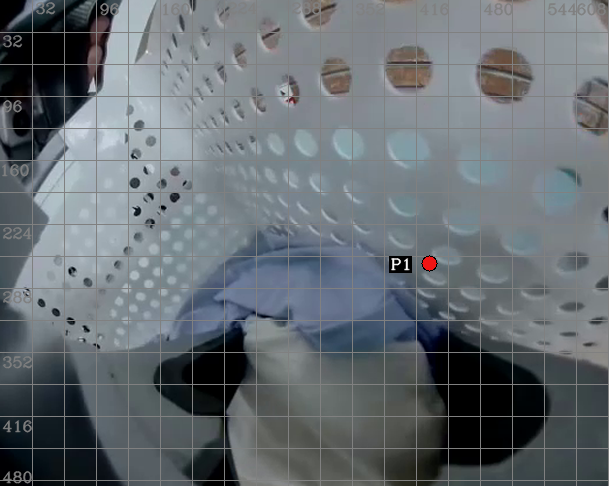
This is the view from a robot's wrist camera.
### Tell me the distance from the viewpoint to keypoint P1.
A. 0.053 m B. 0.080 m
A. 0.053 m

